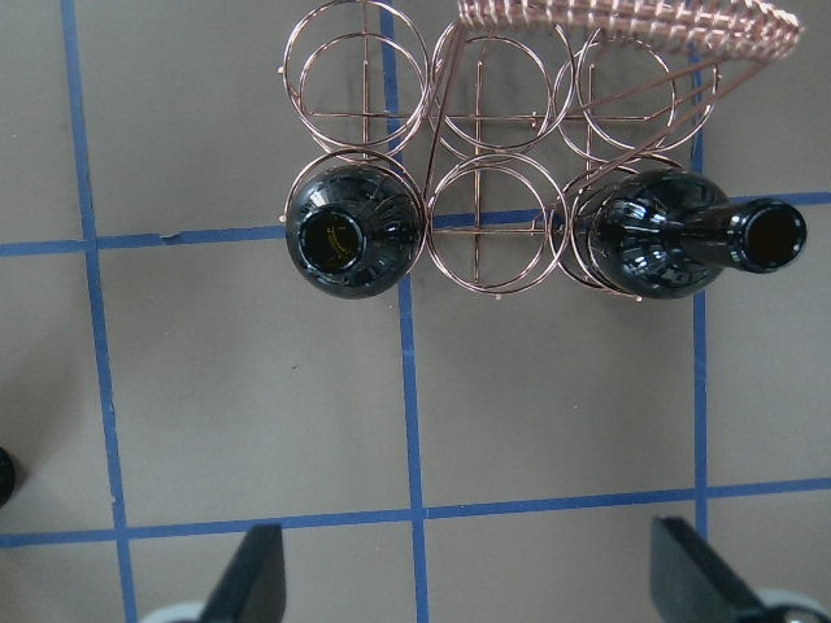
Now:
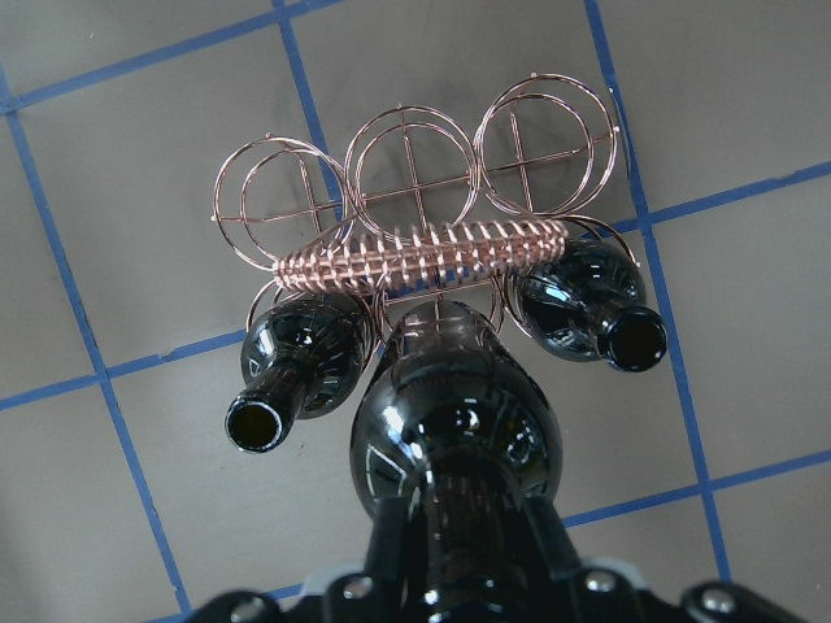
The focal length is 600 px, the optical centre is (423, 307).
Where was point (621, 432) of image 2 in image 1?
[629, 419]
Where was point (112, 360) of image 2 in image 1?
[106, 229]
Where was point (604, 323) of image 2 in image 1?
[733, 219]
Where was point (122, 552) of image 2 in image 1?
[63, 447]
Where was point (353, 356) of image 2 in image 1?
[408, 247]
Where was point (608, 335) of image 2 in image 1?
[742, 229]
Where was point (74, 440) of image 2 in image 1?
[40, 310]
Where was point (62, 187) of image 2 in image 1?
[99, 29]
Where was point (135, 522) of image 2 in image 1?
[87, 415]
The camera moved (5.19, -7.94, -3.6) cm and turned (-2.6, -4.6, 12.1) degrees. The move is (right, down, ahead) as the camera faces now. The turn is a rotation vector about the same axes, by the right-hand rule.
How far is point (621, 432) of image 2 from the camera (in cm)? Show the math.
Same point in image 1: (629, 419)
Lens distortion: small
With the camera's turn undone = (629, 419) rotated by (2.6, 4.6, -12.1) degrees = (700, 343)
Shift in y = 343 − 432 = -89 px
Pixels from centre = 343 − 307 = 36 px
Depth = (focal length × move down − pixels from centre × move ahead) ÷ shift = (600 × (-7.94) − 36 × (-3.6)) ÷ (-89) = (-4764 − (-129.6)) ÷ (-89) = -4634.4 ÷ (-89) = 52.1 cm
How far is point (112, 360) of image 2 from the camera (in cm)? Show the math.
Same point in image 1: (106, 229)
Lens distortion: small
With the camera's turn undone = (106, 229) rotated by (2.6, 4.6, -12.1) degrees = (152, 266)
Shift in y = 266 − 360 = -94 px
Pixels from centre = 266 − 307 = -41 px
Depth = (focal length × move down − pixels from centre × move ahead) ÷ shift = (600 × (-7.94) − (-41) × (-3.6)) ÷ (-94) = (-4764 − 147.6) ÷ (-94) = -4911.6 ÷ (-94) = 52.3 cm
